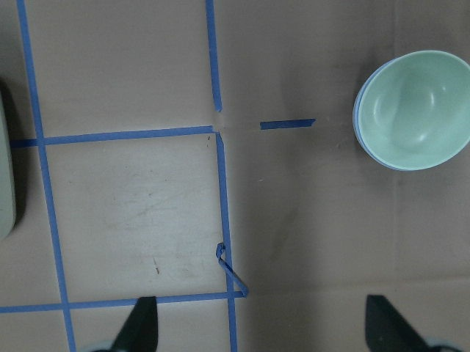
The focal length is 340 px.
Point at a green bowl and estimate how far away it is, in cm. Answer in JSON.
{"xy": [412, 119], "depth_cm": 44.1}
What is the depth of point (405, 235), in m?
0.481
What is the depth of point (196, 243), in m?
0.480
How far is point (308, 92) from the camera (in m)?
0.450
